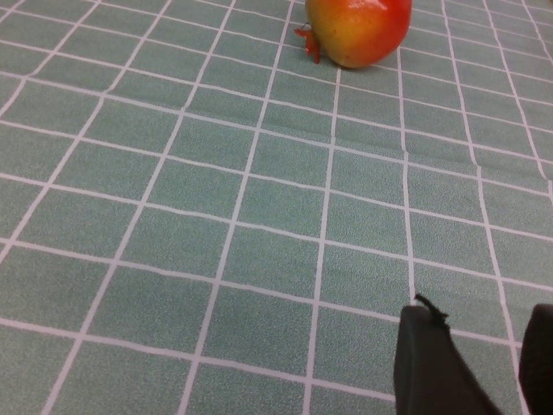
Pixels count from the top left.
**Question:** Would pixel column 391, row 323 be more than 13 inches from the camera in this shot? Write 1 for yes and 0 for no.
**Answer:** 0

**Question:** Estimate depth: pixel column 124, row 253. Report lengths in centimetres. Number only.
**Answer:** 24.2

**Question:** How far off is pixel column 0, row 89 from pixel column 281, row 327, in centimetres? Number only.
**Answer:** 21.7

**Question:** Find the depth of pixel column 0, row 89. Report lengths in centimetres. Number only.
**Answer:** 30.6

